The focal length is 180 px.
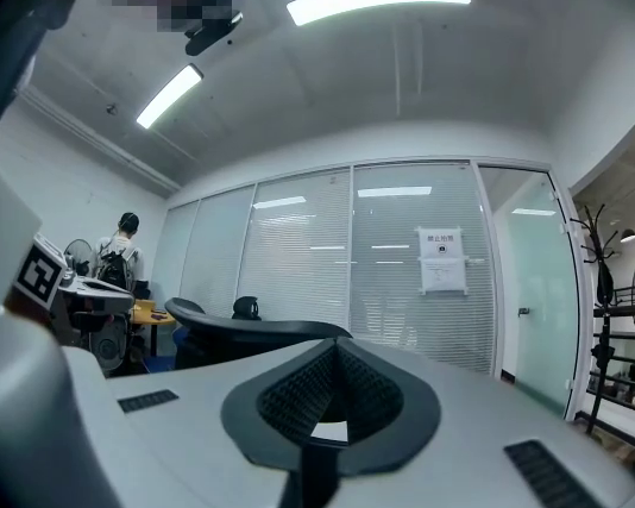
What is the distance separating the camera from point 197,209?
2.307 meters

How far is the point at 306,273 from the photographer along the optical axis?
4.798 feet

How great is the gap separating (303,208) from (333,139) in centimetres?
81.8

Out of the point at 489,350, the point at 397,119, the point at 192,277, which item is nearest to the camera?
the point at 489,350

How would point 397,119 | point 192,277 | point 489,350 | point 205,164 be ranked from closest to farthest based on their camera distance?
point 489,350 < point 397,119 < point 192,277 < point 205,164

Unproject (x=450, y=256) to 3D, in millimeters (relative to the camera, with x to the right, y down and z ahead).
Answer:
(912, 15, 1046)

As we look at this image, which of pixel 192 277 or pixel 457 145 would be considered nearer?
pixel 457 145

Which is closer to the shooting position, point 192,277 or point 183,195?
point 192,277

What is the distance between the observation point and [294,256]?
154.3 cm

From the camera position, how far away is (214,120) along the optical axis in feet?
7.103

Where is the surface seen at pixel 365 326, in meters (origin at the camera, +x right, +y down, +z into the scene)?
(0.330, 0.512, 1.175)

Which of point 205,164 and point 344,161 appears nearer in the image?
point 344,161

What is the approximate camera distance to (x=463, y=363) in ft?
2.759

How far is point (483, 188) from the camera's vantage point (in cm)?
102.4

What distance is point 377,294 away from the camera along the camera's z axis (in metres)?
1.194

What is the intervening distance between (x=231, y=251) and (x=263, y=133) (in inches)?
64.50

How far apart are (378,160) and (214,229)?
1947mm

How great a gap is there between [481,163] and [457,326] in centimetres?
133.9

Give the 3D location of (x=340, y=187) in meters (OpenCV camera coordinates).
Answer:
(0.197, -0.590, 1.524)

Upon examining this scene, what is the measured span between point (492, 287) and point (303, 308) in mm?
1408

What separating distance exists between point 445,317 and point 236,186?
2.468 metres

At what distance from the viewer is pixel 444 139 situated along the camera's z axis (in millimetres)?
1214

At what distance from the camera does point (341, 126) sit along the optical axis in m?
1.681
